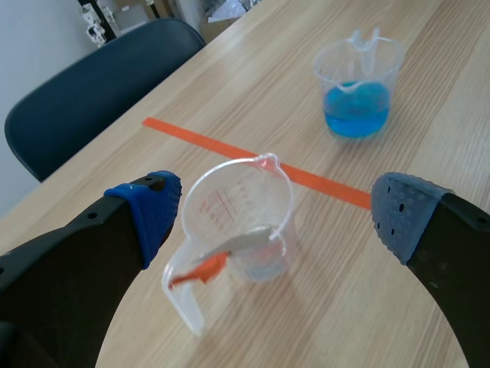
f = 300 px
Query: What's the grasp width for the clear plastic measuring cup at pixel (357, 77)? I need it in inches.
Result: 3.5 inches.
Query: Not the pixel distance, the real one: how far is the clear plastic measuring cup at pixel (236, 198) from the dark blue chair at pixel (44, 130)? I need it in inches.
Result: 17.7 inches.
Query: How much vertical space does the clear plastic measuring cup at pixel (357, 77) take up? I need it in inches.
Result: 3.3 inches.
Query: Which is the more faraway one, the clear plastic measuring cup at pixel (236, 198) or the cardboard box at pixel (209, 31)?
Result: The cardboard box.
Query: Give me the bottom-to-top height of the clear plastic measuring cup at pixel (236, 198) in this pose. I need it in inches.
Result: 3.5 inches.
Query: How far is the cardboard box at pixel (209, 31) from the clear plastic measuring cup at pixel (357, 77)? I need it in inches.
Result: 84.3 inches.
